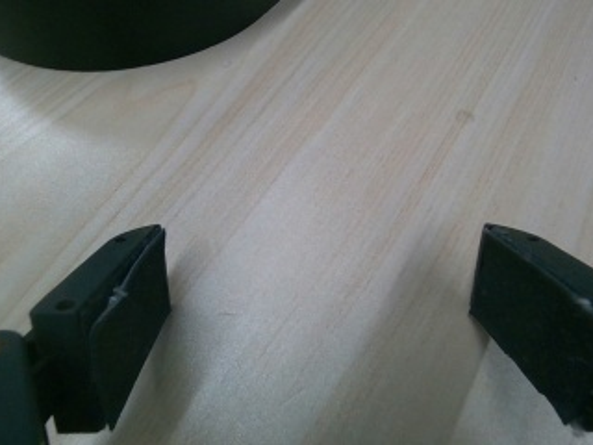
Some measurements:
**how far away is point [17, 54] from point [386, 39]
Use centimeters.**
13.9 centimeters

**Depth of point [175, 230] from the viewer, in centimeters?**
11.8 centimeters

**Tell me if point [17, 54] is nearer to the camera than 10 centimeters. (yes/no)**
no

